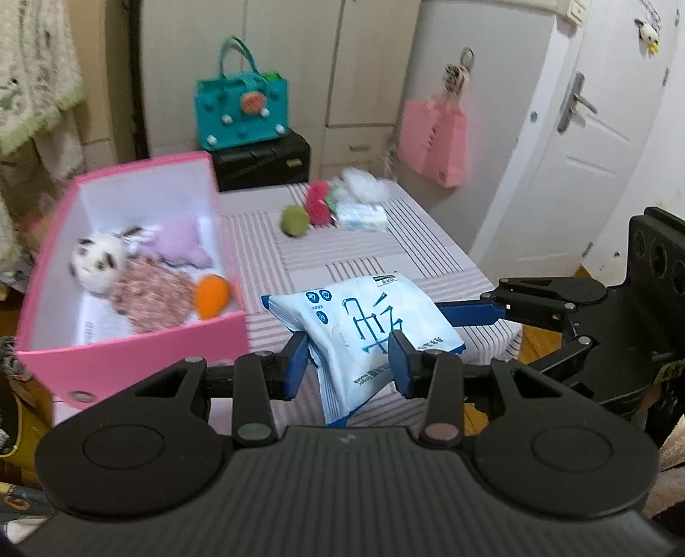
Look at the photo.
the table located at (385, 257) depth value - 454 mm.
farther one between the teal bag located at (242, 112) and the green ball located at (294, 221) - The teal bag.
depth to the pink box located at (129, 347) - 181 mm.
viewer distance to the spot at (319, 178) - 1391 mm.
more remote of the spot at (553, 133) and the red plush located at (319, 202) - The spot at (553, 133).
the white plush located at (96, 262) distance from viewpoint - 272 mm.
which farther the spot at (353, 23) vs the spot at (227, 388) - The spot at (353, 23).
